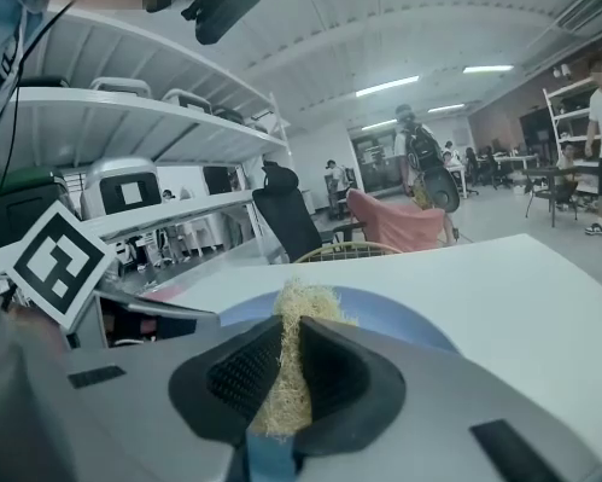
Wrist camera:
### please estimate depth for the sponge near <296, 326>
Measure in m. Just the number.
0.11

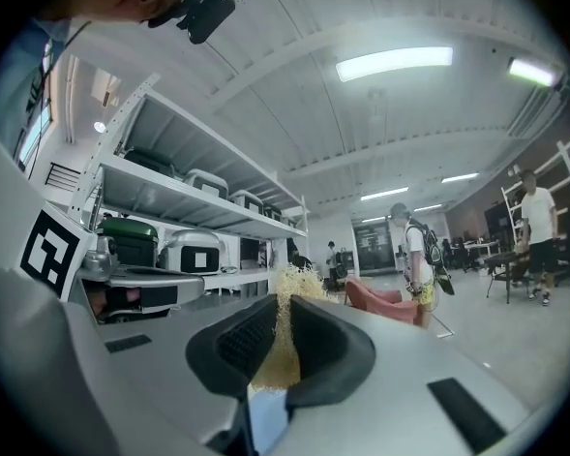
### please estimate depth for the point at <314, 225>
Measure in m. Just the number.
5.61

